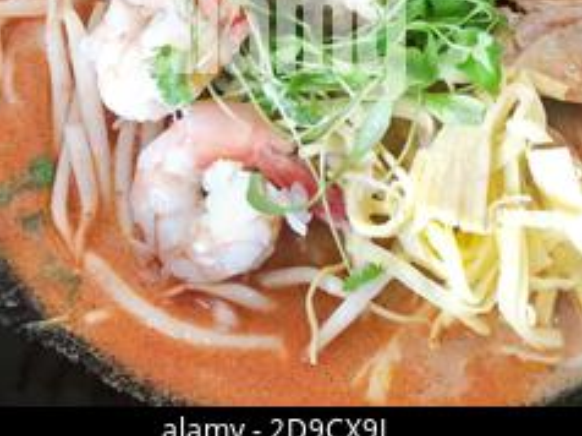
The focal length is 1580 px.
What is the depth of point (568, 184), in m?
0.29
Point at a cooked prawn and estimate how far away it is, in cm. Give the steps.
Position in the image: (223, 182)
Edge pixels: (169, 273), (257, 113)
Apparent span = √((257 − 169)² + (273 − 113)²) = 183 px
Real span ≈ 3.5 cm
Distance = focal length × real span / apparent span = 1580 × 3.5 / 183 = 30.2 cm
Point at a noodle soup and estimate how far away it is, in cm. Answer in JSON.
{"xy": [321, 160], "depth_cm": 30.2}
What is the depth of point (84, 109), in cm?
32.3
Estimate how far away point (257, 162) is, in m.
0.30
